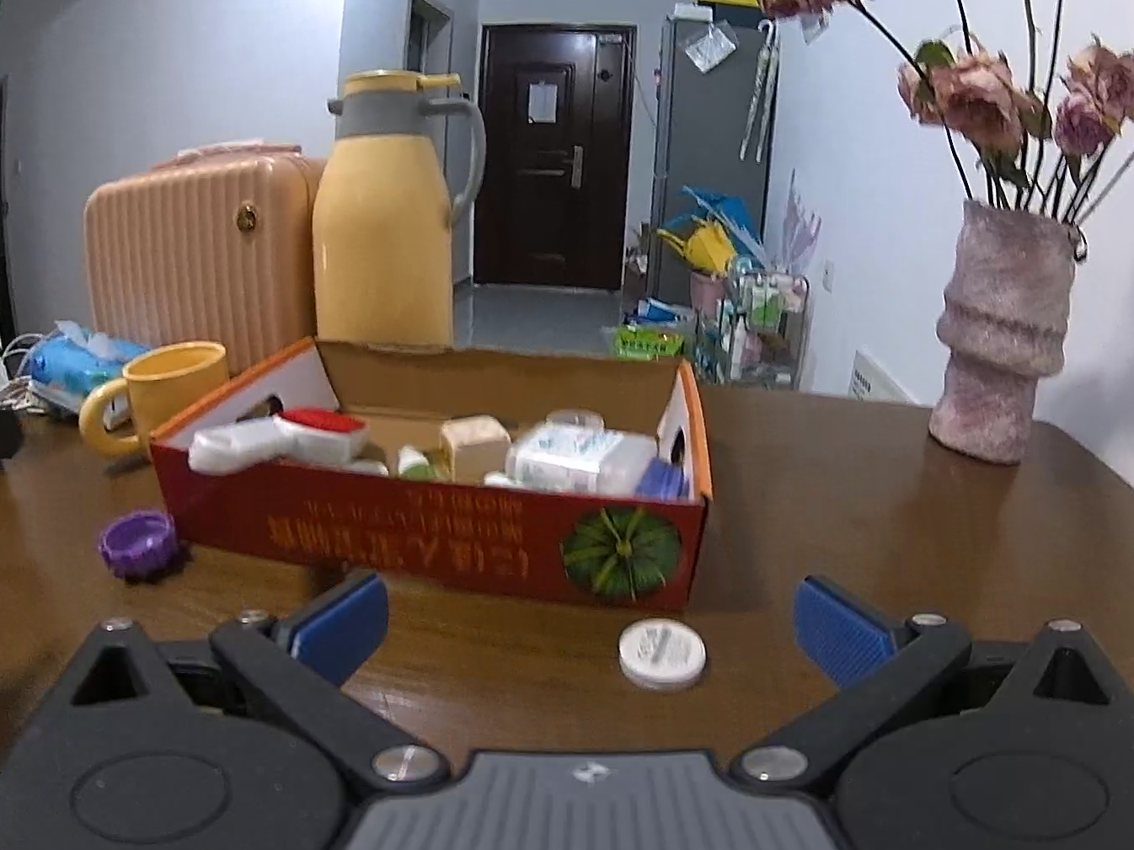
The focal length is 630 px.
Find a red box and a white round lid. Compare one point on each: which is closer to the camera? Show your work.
Red box: pixel (441, 541), depth ≈ 31.4 cm
White round lid: pixel (664, 654), depth ≈ 28.0 cm
Depths: 28.0 < 31.4
Answer: white round lid
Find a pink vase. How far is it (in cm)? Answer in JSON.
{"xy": [1001, 347], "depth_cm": 47.5}
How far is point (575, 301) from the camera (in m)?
4.525
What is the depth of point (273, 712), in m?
0.064
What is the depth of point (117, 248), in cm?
52.3
